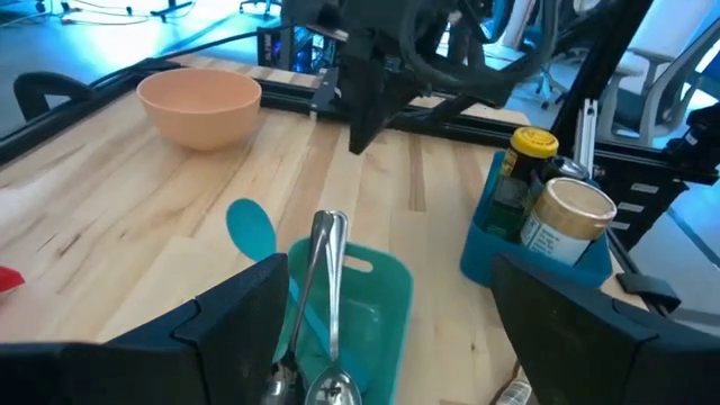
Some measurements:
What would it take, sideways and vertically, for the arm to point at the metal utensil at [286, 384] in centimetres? left: 6.2, down: 14.2
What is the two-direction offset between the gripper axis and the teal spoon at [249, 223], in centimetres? left: 10.4, down: 6.0
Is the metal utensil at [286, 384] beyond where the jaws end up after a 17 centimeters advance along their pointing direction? No.
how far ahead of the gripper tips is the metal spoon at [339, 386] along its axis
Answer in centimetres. 8.8
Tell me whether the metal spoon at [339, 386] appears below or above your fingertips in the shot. Below.
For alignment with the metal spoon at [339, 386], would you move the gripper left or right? left
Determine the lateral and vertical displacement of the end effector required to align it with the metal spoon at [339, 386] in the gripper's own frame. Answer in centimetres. left: 2.6, down: 13.8
